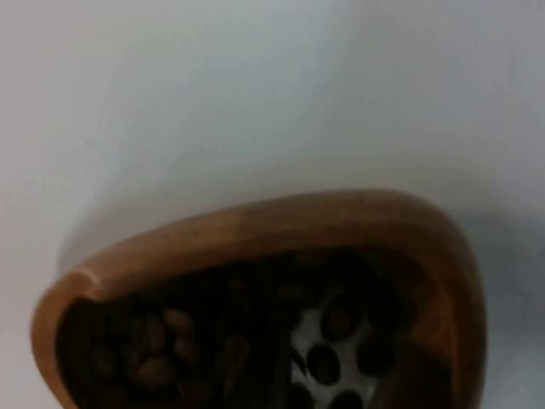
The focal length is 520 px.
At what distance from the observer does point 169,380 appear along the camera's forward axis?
119mm

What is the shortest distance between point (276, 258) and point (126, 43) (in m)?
0.057

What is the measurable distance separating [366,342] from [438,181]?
39 mm

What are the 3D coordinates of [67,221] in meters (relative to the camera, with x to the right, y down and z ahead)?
(-0.047, 0.000, 0.120)

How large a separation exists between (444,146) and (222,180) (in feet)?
0.162

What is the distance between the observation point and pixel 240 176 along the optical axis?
11.7cm

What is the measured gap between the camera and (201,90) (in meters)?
0.114

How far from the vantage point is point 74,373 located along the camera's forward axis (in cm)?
11.8

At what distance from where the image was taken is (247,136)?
0.115 m

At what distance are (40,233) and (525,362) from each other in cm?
11.6

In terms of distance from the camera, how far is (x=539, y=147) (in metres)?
0.113

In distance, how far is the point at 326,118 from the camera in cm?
11.4

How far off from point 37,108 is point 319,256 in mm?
70

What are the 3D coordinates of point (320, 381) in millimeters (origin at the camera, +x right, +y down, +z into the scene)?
(11, 36, 117)

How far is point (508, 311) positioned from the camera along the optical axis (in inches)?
4.71

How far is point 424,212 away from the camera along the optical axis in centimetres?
11.3

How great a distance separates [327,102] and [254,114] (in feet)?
0.053

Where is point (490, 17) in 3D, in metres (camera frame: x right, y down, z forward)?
(0.046, -0.042, 0.109)
